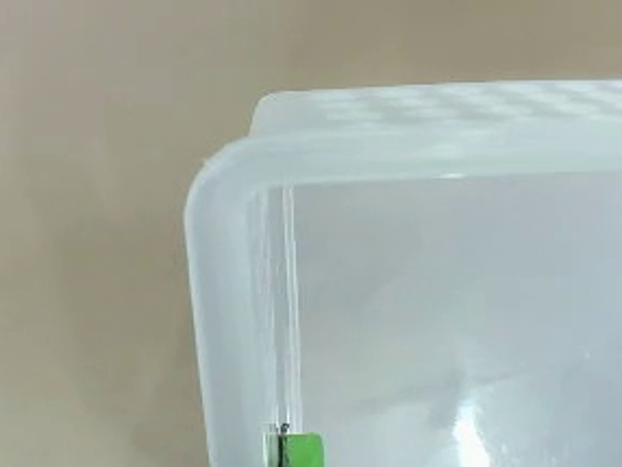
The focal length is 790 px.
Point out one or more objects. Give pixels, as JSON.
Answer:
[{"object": "basket", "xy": [590, 122]}]

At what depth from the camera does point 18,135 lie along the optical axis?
19.4 centimetres

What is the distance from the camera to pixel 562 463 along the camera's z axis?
0.22 m

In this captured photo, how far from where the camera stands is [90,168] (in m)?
0.20

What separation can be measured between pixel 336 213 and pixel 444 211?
0.086ft

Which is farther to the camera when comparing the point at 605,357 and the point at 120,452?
the point at 120,452

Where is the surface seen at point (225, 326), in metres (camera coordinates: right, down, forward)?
(-0.011, 0.012, 0.098)

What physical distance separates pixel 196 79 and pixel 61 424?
0.12 meters

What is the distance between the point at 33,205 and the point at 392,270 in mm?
96

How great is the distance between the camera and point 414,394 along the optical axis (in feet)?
0.67

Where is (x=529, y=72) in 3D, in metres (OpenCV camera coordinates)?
(0.053, -0.038, 0.182)

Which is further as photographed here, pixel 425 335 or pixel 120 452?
pixel 120 452

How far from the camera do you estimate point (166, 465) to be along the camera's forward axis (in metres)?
0.23

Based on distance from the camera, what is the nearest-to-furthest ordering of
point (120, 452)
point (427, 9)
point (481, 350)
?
point (427, 9) < point (481, 350) < point (120, 452)

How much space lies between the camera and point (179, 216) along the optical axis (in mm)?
200

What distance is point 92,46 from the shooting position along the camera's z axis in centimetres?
18.5

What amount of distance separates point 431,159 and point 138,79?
0.381 ft

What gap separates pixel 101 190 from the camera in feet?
0.65
